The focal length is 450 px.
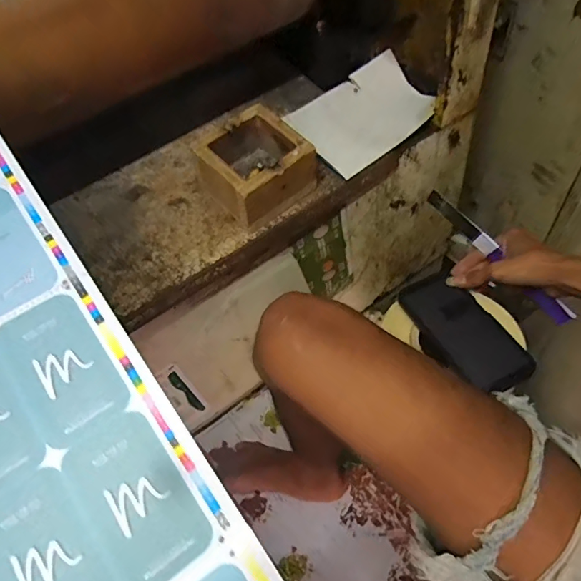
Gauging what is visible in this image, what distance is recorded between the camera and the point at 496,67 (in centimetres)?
84.2

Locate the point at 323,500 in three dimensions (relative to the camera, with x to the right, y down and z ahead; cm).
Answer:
(5.3, 33.7, 72.4)

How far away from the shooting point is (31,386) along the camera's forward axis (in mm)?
284

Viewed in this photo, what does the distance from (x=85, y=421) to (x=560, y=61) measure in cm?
86.1

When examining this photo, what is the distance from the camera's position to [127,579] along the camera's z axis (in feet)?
0.816

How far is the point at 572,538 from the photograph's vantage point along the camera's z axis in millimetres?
310

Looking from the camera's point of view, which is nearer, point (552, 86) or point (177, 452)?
point (177, 452)

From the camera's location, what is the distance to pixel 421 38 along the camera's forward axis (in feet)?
2.309

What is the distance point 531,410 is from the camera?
0.364 m

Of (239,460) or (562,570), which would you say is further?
(239,460)

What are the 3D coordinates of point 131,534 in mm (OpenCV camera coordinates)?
(-91, 139, 257)

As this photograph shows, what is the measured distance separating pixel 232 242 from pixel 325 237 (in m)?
0.163

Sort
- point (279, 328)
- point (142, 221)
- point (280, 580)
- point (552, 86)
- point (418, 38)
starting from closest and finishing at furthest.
1. point (280, 580)
2. point (279, 328)
3. point (142, 221)
4. point (418, 38)
5. point (552, 86)

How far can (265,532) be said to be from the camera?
27.62 inches

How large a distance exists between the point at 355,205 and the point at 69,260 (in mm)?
475

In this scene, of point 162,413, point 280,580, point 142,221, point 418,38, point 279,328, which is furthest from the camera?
point 418,38

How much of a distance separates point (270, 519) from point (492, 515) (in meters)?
0.481

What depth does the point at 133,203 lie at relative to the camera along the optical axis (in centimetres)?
64.8

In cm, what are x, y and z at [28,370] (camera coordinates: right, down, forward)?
(-16.7, 5.1, 28.8)

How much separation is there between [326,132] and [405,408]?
458mm

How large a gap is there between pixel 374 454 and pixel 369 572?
0.440 m

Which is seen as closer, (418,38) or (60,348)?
(60,348)

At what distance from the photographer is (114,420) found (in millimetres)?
280
